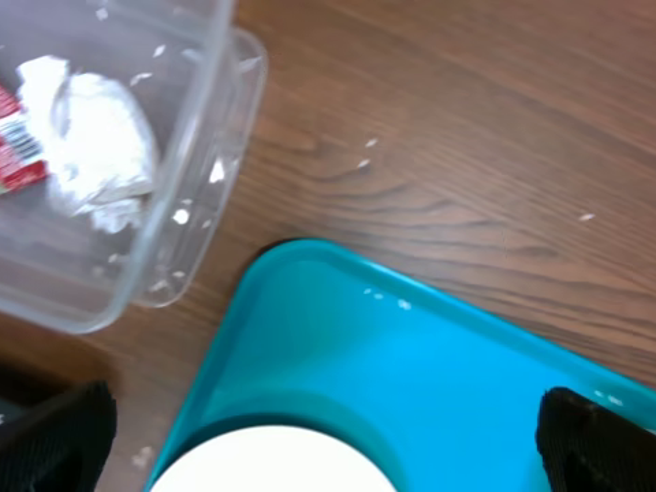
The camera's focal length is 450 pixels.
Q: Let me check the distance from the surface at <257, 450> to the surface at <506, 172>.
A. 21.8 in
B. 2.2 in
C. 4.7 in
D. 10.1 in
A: D
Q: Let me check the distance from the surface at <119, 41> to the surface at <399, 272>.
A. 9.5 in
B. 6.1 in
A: A
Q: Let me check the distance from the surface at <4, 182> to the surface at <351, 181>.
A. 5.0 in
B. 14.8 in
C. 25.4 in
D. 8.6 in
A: D
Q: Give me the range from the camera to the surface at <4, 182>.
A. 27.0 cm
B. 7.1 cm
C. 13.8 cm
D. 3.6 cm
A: A
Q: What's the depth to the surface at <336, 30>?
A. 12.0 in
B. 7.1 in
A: A
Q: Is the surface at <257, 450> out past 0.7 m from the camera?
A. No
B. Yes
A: A
